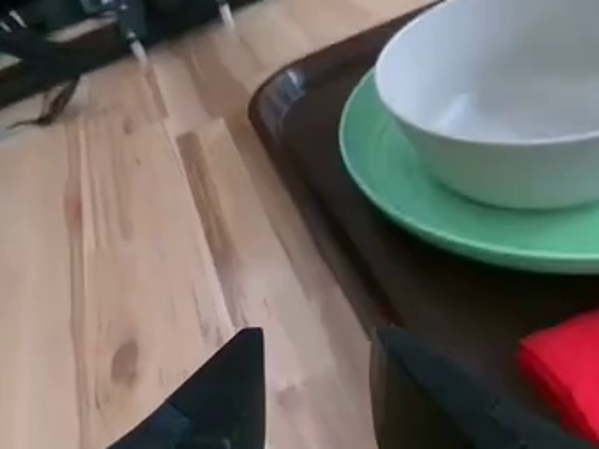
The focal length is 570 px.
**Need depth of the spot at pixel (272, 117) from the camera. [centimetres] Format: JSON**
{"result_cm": 45.3}

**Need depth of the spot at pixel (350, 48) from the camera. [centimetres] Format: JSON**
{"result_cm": 49.4}

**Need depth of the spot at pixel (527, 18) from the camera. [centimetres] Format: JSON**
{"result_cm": 36.9}

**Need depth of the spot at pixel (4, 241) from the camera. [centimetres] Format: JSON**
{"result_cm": 44.3}

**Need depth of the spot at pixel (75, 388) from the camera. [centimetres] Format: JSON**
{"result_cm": 31.4}

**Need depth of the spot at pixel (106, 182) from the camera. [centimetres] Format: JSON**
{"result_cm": 46.8}

